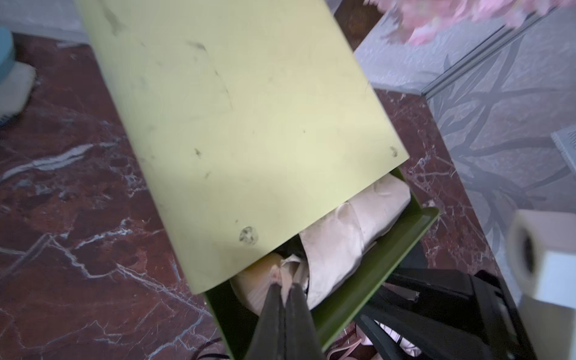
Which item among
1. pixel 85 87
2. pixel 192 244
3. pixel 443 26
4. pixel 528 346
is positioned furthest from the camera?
pixel 85 87

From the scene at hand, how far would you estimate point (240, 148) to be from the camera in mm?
114

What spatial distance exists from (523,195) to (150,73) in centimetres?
84.4

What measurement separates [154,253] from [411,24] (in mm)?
378

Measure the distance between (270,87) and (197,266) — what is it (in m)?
0.108

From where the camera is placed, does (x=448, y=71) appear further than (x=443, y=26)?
Yes

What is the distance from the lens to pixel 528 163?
0.546 metres

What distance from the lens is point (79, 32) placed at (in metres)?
0.334

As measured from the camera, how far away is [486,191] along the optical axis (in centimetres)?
62.5

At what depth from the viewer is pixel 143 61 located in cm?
10.8

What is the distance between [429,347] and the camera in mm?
120

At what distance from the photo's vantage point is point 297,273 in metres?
0.120

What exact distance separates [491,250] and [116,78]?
2.967 feet

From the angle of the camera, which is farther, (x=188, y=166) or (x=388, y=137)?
(x=388, y=137)

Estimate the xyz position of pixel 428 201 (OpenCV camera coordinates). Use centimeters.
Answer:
(35.9, 5.1, 52.8)

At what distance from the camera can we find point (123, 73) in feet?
0.352

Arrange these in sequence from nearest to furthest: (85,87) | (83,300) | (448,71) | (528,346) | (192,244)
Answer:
1. (192,244)
2. (528,346)
3. (83,300)
4. (85,87)
5. (448,71)

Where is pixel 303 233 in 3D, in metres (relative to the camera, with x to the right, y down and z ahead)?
(0.009, 0.030, 0.124)

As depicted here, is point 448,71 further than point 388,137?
Yes

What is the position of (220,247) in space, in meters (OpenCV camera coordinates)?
(-0.032, 0.030, 0.098)

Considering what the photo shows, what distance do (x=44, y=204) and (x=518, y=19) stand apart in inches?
23.19

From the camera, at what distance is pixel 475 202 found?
65.1 centimetres

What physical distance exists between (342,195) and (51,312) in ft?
1.069
